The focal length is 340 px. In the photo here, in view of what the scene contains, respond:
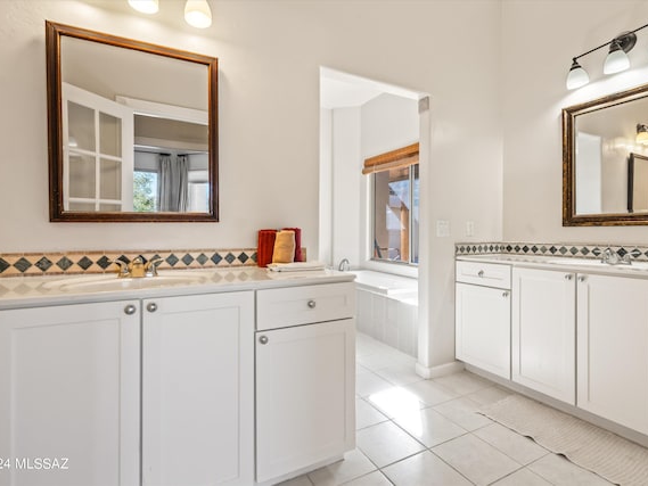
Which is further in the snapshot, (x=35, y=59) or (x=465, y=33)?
(x=465, y=33)

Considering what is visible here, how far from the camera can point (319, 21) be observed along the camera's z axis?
6.68 feet

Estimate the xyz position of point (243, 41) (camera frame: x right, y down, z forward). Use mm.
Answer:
(-433, -1086, 1839)

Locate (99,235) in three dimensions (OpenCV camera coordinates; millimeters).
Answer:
(-1023, -36, 1580)

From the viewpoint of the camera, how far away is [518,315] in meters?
2.17

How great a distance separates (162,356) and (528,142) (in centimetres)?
286

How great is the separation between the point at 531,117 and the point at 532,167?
1.28ft

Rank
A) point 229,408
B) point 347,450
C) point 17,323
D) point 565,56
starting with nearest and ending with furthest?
1. point 17,323
2. point 229,408
3. point 347,450
4. point 565,56

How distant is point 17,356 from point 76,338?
151 millimetres

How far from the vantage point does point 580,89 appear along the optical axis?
233cm

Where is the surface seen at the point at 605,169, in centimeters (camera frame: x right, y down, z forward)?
(187, -49, 219)

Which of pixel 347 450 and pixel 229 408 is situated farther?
pixel 347 450

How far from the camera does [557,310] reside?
1.96m

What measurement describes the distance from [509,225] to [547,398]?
4.33 ft

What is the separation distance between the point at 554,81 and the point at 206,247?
2717 mm

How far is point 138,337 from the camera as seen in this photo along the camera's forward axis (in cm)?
119

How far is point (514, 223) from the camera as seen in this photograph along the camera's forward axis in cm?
274

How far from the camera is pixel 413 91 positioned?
7.99ft

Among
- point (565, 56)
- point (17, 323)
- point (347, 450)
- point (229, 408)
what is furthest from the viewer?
point (565, 56)

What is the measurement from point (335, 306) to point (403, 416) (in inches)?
39.1

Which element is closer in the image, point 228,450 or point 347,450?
point 228,450

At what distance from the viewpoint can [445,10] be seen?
2538 mm

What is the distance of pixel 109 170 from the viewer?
1.58 metres
